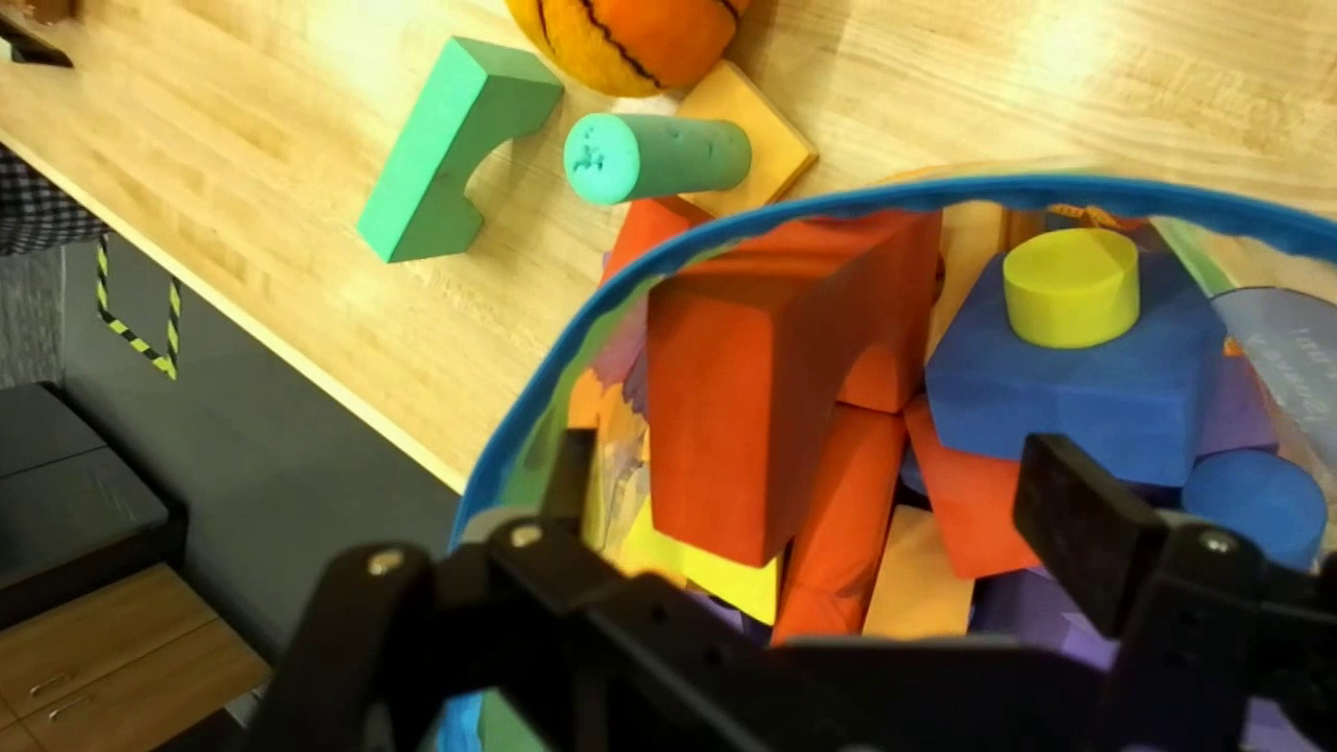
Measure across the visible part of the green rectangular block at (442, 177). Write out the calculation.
True size: about 15.6 cm
Edge pixels: (396, 260), (515, 49)
Apparent size = sqrt((515 - 396)^2 + (260 - 49)^2) = 242 px
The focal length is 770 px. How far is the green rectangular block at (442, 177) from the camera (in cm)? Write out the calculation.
Distance = focal length * true size / apparent size = 770 * 15.6 / 242 = 49.6 cm
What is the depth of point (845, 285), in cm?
21.7
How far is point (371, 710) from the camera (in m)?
0.08
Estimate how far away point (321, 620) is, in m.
0.09
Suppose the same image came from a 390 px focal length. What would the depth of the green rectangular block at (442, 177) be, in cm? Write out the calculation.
Distance = focal length * true size / apparent size = 390 * 15.6 / 242 = 25.1 cm
